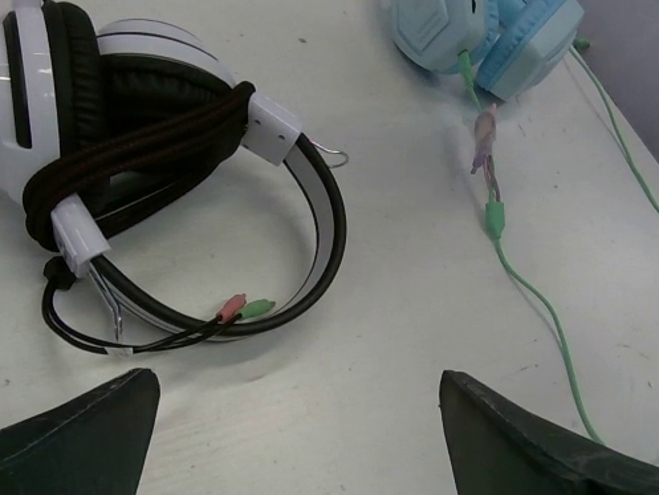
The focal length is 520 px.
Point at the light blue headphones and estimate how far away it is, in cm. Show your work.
Pixel: (517, 39)
Endpoints: (402, 50), (566, 50)
Size in the image = 566 - 402 = 164 px
Physical size ~ 14.4 cm
Depth = focal length * physical size / size in the image = 520 * 14.4 / 164 = 45.7 cm
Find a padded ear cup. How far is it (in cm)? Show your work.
Pixel: (149, 92)
Endpoints: (105, 95), (214, 76)
Size in the image = sqrt((214 - 105)**2 + (95 - 76)**2) = 111 px
Physical size ~ 5.5 cm
Depth = focal length * physical size / size in the image = 520 * 5.5 / 111 = 25.8 cm
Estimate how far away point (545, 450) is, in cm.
8.6
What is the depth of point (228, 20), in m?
0.420
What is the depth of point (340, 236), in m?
0.305
